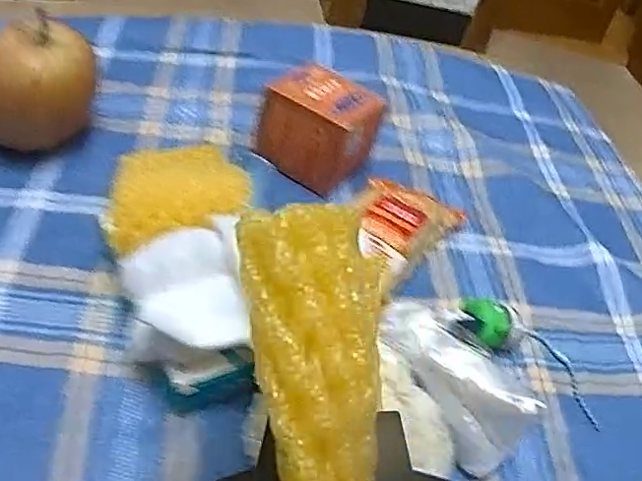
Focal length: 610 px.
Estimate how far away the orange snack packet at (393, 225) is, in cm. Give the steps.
Real span ≈ 4.3 cm
Opposite edges: (360, 192), (424, 256)
Span in pixels = sqrt((424 - 360)^2 + (256 - 192)^2) = 91 px
Depth = focal length * real span / span in pixels = 610 * 4.3 / 91 = 28.8 cm
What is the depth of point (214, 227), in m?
0.203
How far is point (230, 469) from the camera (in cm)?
19.7
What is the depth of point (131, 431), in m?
0.197
